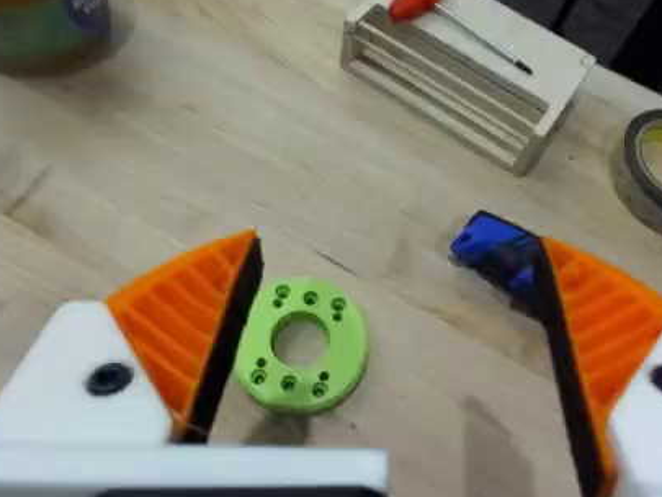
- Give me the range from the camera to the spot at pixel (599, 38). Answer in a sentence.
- The spot at pixel (599, 38) sits about 72.3 inches away.
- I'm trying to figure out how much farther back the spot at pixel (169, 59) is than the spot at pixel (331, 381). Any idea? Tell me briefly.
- Approximately 5.1 inches.
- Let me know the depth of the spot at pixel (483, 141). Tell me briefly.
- 18.9 inches or so.
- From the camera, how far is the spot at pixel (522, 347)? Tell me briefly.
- Around 16.3 inches.
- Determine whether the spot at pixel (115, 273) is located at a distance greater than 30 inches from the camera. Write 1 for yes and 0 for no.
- 0
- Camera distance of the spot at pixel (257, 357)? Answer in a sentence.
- It's roughly 14.9 inches from the lens.
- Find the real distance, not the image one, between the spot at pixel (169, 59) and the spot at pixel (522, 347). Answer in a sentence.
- It comes to 14.3 inches.
